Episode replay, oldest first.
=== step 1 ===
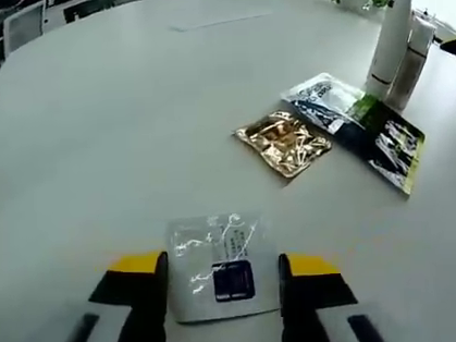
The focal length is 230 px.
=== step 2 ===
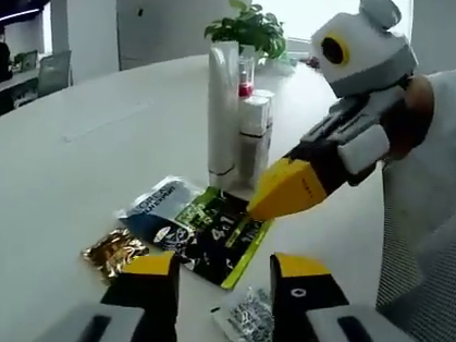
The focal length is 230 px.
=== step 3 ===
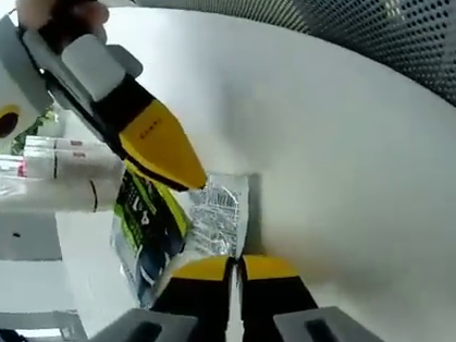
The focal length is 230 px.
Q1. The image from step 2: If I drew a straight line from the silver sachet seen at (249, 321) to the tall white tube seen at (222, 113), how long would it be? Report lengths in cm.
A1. 20.3 centimeters.

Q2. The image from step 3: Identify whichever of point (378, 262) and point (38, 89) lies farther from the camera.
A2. Point (38, 89).

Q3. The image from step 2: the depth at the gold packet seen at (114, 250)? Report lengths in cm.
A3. 21.4 centimeters.

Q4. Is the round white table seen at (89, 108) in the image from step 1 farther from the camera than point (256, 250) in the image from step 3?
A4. Yep.

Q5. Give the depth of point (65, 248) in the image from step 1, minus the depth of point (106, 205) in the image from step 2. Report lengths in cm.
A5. -14.7 centimeters.

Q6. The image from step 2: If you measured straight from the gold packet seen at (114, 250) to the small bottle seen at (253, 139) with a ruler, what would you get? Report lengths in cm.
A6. 19.9 centimeters.

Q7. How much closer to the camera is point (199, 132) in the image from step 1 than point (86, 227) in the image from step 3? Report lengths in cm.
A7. 20.5 centimeters.

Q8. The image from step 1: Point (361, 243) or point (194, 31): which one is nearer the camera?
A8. Point (361, 243).

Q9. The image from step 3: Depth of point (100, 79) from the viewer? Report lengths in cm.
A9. 8.4 centimeters.

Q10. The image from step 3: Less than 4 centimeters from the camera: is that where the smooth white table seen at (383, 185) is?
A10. Nope.

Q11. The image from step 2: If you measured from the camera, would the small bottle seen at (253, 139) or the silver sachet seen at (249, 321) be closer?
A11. The silver sachet.

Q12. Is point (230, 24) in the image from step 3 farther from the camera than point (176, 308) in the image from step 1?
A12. Yep.

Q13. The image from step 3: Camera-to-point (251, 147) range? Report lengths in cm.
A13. 12.7 centimeters.

